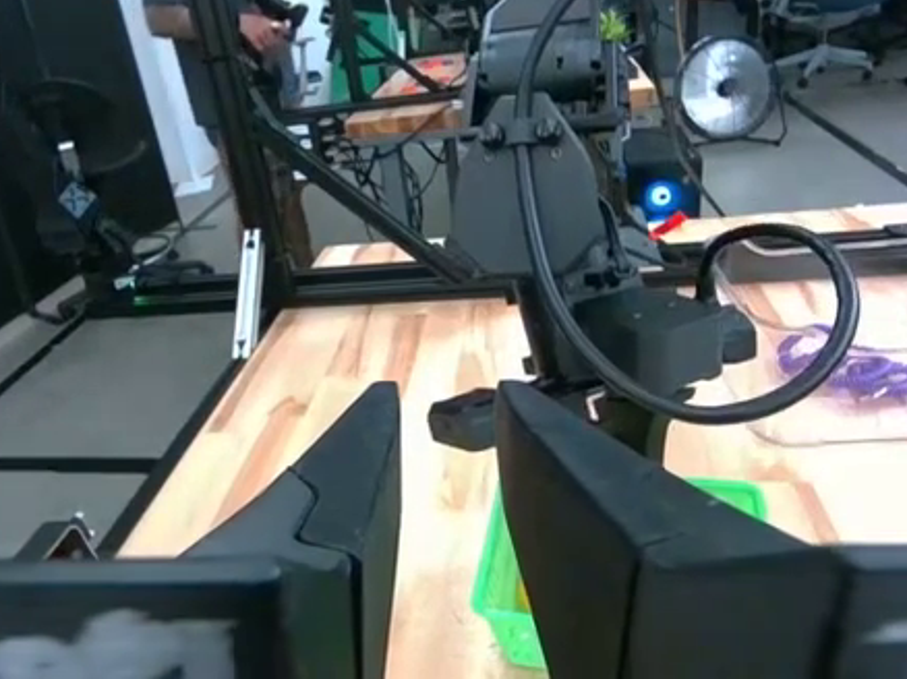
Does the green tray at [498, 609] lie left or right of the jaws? right
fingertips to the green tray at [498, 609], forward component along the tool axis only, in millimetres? 171 millimetres
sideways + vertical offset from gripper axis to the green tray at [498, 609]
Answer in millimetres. 41 millimetres to the right, then 214 millimetres down
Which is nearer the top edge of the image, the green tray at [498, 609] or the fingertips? the fingertips
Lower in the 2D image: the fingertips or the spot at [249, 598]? the spot at [249, 598]
